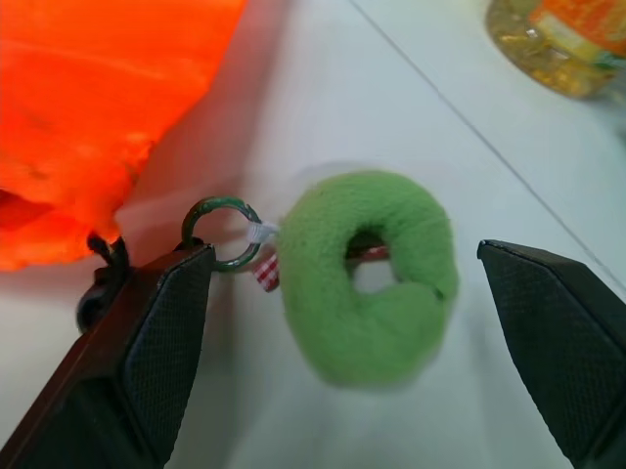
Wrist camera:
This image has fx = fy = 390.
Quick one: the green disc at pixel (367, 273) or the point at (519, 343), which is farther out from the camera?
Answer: the green disc at pixel (367, 273)
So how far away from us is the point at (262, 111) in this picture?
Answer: about 147 mm
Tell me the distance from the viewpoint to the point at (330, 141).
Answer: about 152 mm
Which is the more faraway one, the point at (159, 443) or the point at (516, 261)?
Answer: the point at (516, 261)
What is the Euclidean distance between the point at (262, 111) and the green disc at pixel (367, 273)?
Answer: about 74 mm
